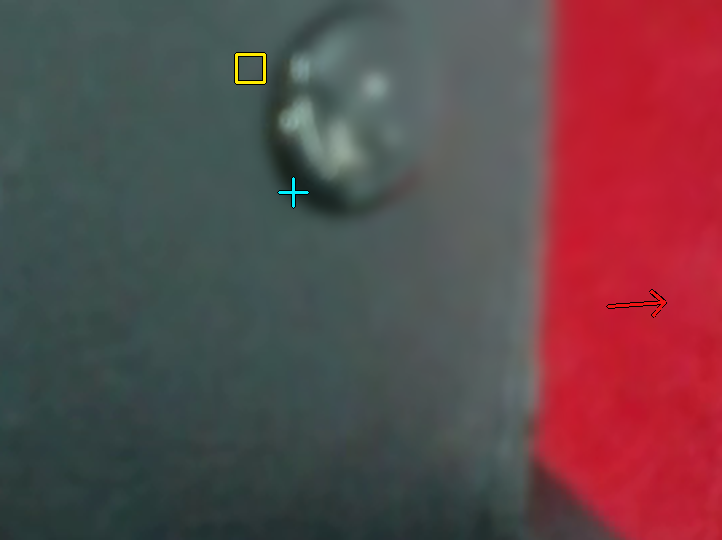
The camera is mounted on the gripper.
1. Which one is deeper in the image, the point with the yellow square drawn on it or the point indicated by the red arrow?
It would be the point indicated by the red arrow.
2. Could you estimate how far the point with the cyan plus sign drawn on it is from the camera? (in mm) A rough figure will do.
Its depth is about 84 mm.
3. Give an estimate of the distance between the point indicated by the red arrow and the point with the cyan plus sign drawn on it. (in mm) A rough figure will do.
220 mm or so.
